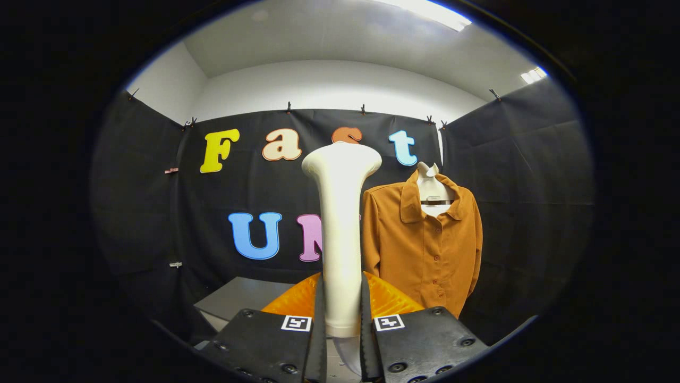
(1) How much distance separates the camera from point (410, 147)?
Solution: 109.3 centimeters
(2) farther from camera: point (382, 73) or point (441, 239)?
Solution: Point (382, 73)
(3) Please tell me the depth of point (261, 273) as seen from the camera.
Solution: 82.8 centimeters
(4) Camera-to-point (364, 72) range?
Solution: 115.3 centimeters
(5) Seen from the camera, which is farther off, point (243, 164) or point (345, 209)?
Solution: Point (243, 164)
